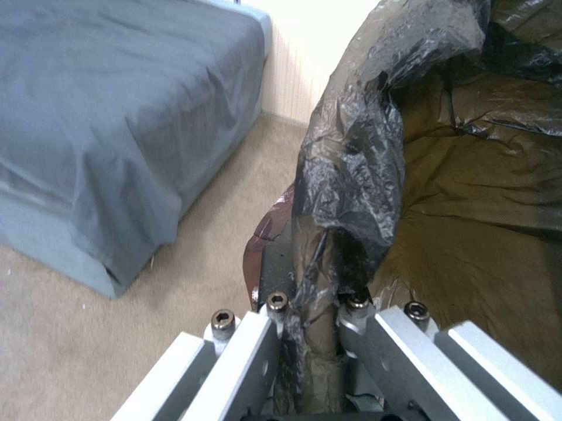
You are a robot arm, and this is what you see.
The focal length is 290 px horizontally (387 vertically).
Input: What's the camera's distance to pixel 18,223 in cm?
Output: 53.2
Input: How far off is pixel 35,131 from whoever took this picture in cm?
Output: 39.3
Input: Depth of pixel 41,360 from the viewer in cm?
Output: 47.7
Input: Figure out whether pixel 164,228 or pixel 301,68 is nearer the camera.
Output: pixel 164,228
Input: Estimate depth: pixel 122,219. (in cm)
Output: 43.3
